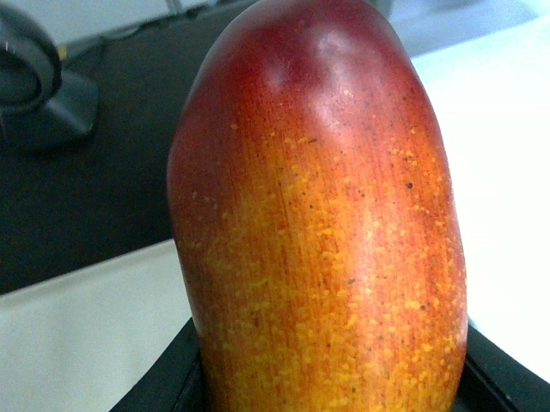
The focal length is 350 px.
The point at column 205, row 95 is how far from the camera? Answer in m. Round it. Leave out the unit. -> 0.07
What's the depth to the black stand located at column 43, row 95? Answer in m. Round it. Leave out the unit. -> 0.33
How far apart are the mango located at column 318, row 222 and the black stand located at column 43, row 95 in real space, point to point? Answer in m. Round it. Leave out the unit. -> 0.38
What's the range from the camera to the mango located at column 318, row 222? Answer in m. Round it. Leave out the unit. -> 0.06
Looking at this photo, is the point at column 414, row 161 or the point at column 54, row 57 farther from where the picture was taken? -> point at column 54, row 57
